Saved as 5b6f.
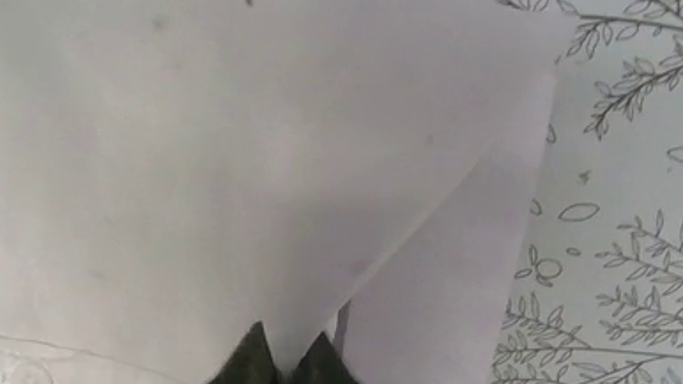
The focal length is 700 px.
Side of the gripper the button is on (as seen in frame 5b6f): left
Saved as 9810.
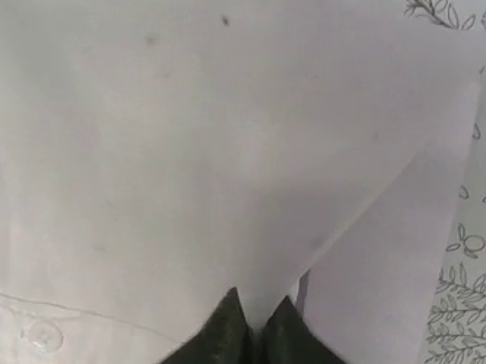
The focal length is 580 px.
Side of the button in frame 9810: left.
